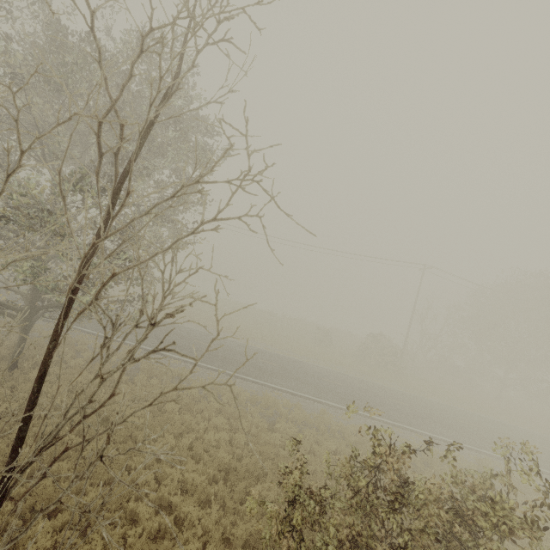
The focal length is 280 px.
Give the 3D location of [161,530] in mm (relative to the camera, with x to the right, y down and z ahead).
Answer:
(-2843, 6432, 6918)

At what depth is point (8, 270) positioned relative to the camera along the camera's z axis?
7.62 metres

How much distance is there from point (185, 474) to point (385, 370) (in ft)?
79.6

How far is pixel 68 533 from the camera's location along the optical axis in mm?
6035

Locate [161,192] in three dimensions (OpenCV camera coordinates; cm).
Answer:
(-474, -344, 1154)

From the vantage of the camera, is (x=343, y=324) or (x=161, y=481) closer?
(x=161, y=481)

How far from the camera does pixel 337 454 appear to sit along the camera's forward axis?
1237 cm

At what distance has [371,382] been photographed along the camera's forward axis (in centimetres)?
2331

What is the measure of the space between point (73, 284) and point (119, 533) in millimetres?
7012

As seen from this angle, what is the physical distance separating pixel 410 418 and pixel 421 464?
16.5ft

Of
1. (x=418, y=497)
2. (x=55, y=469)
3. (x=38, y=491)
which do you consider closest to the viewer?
(x=418, y=497)

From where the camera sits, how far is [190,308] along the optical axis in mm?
32062

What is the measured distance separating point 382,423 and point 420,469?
3549mm

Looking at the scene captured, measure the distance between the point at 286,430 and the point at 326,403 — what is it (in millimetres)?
4818

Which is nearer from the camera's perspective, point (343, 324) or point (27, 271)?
point (27, 271)

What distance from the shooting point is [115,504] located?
22.8 feet

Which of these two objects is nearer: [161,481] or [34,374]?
[161,481]

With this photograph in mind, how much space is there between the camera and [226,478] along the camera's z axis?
927cm

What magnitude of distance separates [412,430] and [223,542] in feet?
44.5

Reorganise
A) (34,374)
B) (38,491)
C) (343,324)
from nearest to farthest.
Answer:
(38,491), (34,374), (343,324)

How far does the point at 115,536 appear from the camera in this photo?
20.6 ft

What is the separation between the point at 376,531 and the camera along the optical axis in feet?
19.6
